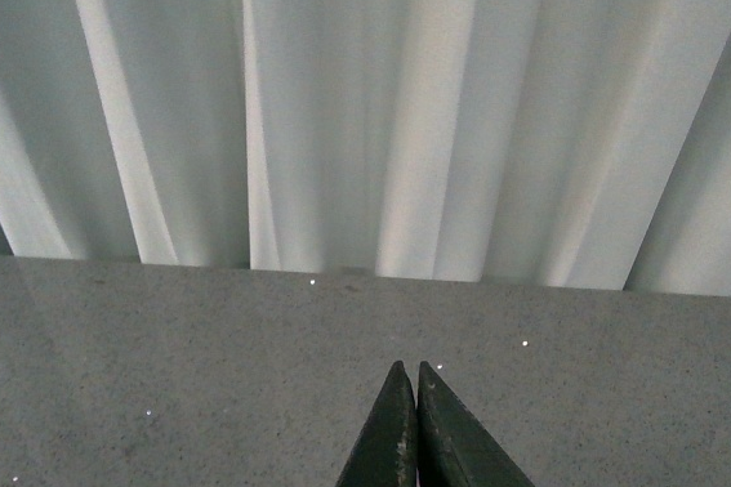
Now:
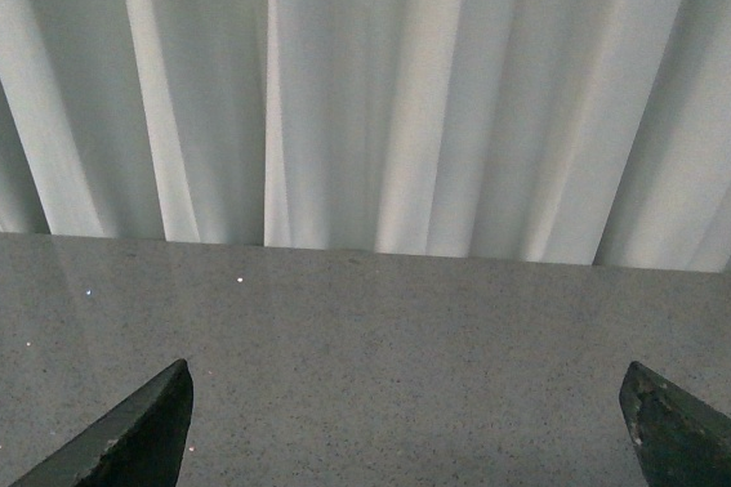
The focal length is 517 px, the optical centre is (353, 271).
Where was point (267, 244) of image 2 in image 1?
[254, 266]
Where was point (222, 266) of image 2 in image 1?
[201, 295]
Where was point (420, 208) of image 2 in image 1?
[427, 228]
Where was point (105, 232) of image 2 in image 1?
[72, 253]
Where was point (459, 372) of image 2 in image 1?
hidden
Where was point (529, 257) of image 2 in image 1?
[551, 281]
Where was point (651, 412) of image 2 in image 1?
on the gripper
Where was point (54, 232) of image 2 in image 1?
[17, 253]
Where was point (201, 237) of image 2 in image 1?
[180, 259]
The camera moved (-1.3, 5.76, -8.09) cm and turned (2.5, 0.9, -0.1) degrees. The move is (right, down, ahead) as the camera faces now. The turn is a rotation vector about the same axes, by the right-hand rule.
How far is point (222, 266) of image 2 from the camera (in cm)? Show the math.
Same point in image 1: (201, 295)
Lens distortion: small
Corrected for the turn = (201, 295) rotated by (-2.5, -0.9, 0.1) degrees = (192, 318)
Shift in y = 318 - 266 = 52 px
Pixels from centre = 318 - 271 = 47 px
Depth = (focal length * move down - pixels from centre * move ahead) / shift = (517 * 5.76 - 47 * (-8.09)) / 52 = (2977.92 - (-380.23)) / 52 = 3358.15 / 52 = 64.6 cm
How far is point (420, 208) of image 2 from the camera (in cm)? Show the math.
Same point in image 1: (427, 228)
Lens distortion: small
Corrected for the turn = (427, 228) rotated by (-2.5, -0.9, 0.1) degrees = (419, 251)
Shift in y = 251 - 208 = 43 px
Pixels from centre = 251 - 271 = -20 px
Depth = (focal length * move down - pixels from centre * move ahead) / shift = (517 * 5.76 - (-20) * (-8.09)) / 43 = (2977.92 - 161.8) / 43 = 2816.12 / 43 = 65.5 cm
